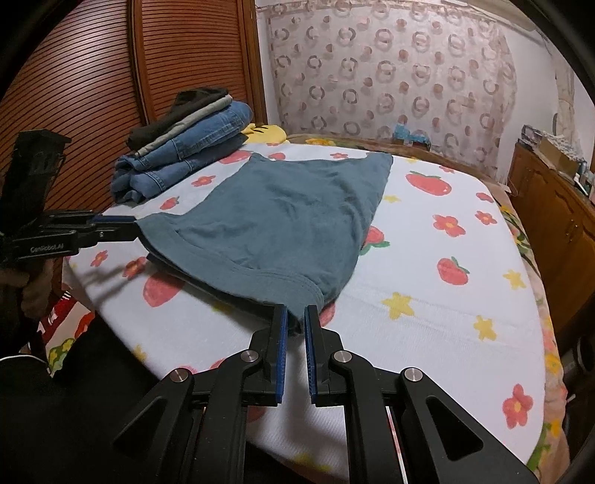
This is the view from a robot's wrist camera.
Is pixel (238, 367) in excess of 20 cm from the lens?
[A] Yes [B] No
[B] No
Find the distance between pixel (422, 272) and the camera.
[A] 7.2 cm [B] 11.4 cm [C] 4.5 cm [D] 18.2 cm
[D] 18.2 cm
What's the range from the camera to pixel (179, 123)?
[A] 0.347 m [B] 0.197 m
[A] 0.347 m
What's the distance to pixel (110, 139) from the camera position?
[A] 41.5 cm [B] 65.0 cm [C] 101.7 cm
[B] 65.0 cm
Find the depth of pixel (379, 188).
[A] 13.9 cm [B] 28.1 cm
[B] 28.1 cm
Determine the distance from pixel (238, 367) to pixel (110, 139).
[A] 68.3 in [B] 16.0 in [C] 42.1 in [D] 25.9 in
[C] 42.1 in
